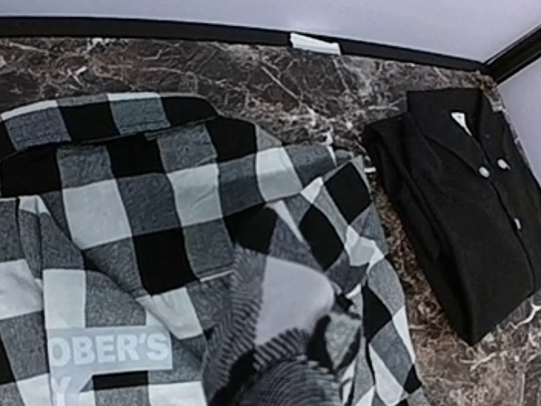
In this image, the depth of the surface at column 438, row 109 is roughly 20.5 inches.
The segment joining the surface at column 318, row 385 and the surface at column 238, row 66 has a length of 16.0 inches.
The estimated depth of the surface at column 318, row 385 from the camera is 2.9 inches.
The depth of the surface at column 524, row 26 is 26.5 inches.
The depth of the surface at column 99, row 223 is 12.5 inches.
